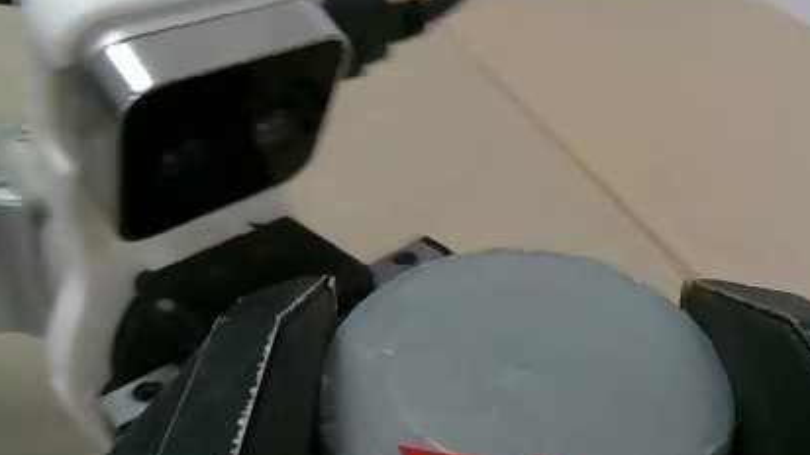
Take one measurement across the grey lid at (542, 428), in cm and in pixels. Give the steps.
True size ≈ 4.2 cm
Edge pixels: (322, 413), (729, 442)
Apparent size = √((729 − 322)² + (442 − 413)²) = 408 px
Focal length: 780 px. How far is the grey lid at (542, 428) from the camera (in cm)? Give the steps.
Distance from the camera = focal length × true size ÷ apparent size = 780 × 4.2 ÷ 408 = 8.0 cm
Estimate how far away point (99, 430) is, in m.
0.157
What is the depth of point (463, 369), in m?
0.084
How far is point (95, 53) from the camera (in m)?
0.111
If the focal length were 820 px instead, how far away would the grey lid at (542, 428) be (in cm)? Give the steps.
Distance from the camera = focal length × true size ÷ apparent size = 820 × 4.2 ÷ 408 = 8.4 cm
